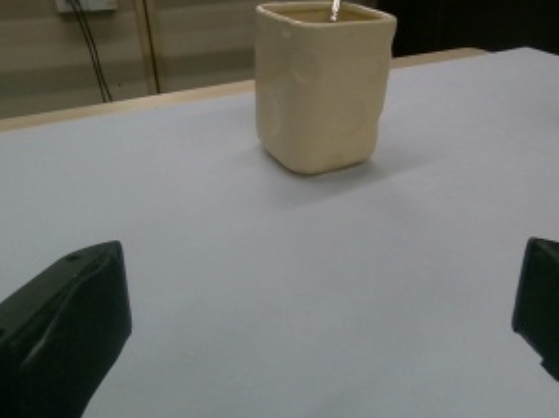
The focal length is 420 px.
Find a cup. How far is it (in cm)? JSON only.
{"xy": [323, 90], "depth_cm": 27.4}
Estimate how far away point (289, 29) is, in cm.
25.7
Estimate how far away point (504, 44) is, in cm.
124.3
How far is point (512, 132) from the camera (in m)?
0.397
